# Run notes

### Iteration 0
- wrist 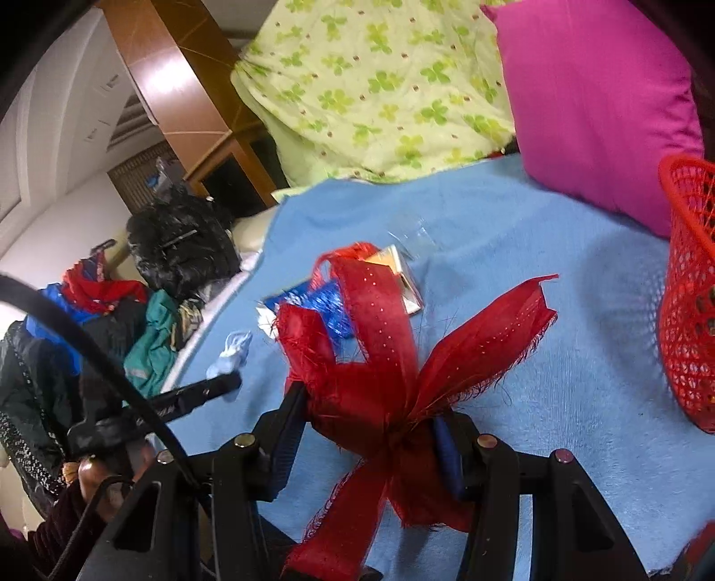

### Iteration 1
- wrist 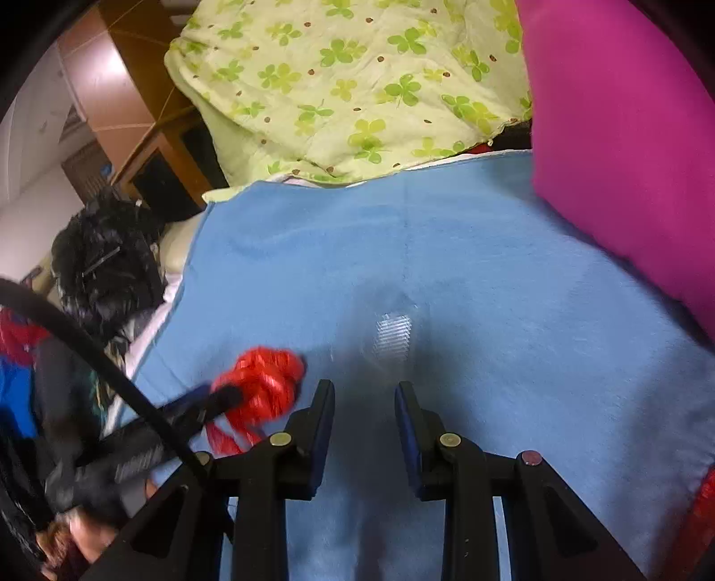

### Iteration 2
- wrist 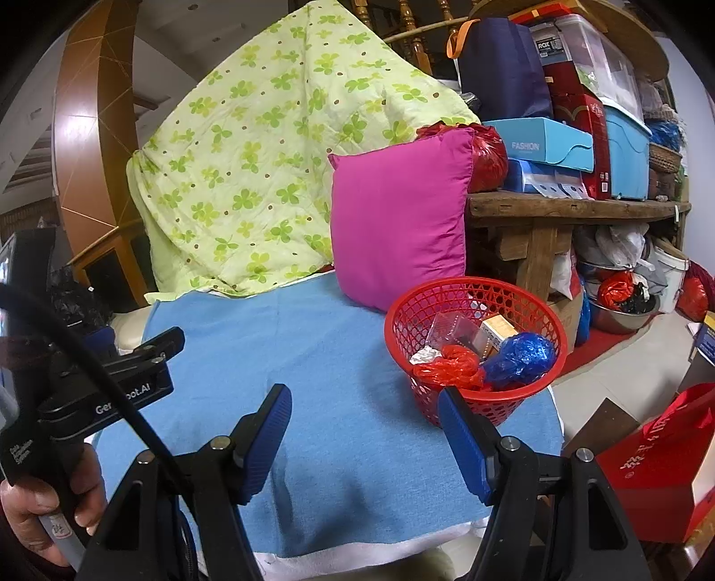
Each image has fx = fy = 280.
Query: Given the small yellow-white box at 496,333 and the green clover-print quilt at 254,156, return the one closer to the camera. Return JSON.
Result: {"result": "small yellow-white box"}
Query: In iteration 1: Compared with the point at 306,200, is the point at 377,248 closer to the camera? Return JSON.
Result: {"result": true}
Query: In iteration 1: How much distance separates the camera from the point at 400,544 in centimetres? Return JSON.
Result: {"result_cm": 12.5}
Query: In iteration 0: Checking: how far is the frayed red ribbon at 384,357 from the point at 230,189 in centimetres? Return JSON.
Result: {"result_cm": 124.9}
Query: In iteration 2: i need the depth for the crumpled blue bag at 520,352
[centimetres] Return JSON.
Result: {"result_cm": 25.5}
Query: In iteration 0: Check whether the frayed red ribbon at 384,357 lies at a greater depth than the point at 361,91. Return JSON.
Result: {"result": false}
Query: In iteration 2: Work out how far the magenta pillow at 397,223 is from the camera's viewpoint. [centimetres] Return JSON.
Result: {"result_cm": 46.9}
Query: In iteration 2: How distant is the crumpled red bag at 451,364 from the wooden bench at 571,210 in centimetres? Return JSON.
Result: {"result_cm": 54.8}
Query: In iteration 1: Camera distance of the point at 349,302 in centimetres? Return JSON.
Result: {"result_cm": 28.4}
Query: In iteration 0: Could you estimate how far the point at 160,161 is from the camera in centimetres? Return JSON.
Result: {"result_cm": 300.9}
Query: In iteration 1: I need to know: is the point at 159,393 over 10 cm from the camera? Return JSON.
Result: {"result": true}
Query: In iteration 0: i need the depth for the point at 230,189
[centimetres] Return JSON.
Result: {"result_cm": 103.5}
